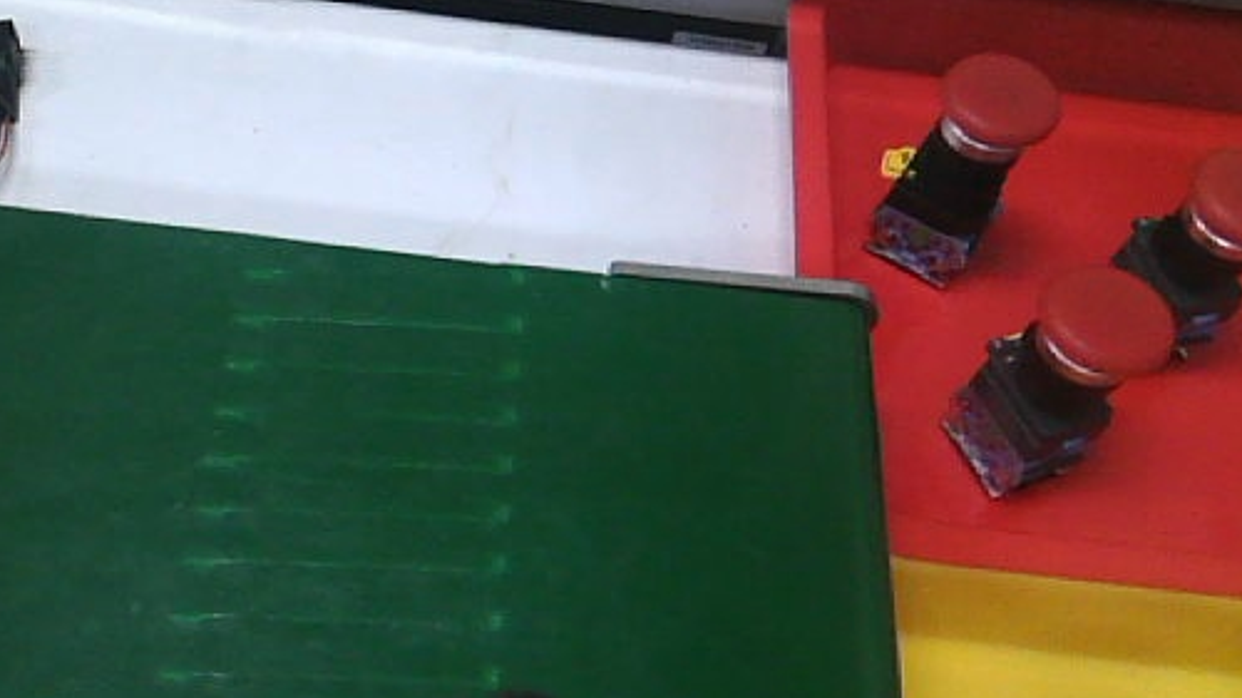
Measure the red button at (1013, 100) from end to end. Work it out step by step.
True size ≈ 3.5 cm
Edges: (945, 100), (1059, 100)
Size in the image = 1059 - 945 = 114 px
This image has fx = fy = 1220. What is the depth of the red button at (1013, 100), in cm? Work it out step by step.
Distance = focal length * true size / size in the image = 1220 * 3.5 / 114 = 37.5 cm
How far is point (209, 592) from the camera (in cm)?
29.9
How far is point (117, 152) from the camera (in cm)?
45.2
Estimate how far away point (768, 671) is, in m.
0.30
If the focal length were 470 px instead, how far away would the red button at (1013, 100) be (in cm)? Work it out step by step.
Distance = focal length * true size / size in the image = 470 * 3.5 / 114 = 14.4 cm
